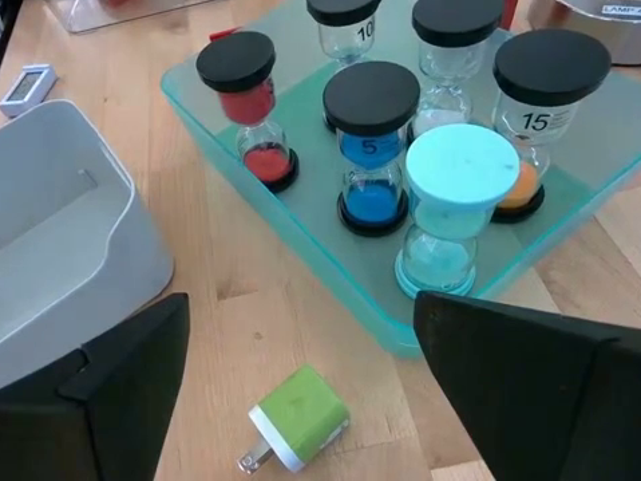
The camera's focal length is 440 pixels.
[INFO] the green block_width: 1.6 in
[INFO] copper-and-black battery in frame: 0
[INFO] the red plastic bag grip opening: red plastic bag not visible
